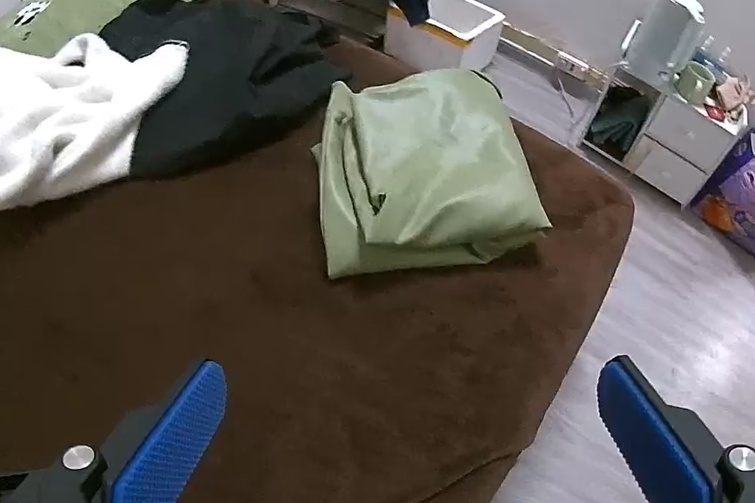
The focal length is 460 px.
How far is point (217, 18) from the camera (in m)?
0.792
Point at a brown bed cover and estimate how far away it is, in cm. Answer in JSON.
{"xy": [221, 320], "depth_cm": 54.2}
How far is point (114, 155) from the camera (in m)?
0.624
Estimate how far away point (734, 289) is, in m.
1.169
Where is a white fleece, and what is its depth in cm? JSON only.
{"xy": [41, 121], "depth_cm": 54.1}
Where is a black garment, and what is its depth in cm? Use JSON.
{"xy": [230, 78], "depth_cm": 69.1}
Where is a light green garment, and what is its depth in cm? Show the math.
Location: (430, 165)
Endpoints: (318, 187), (526, 157)
Span in pixels = √((526 - 318)² + (187 - 157)²) = 210 px
Actual span ≈ 29.5 cm
Distance = focal length · actual span / span in pixels = 460 · 29.5 / 210 = 64.6 cm
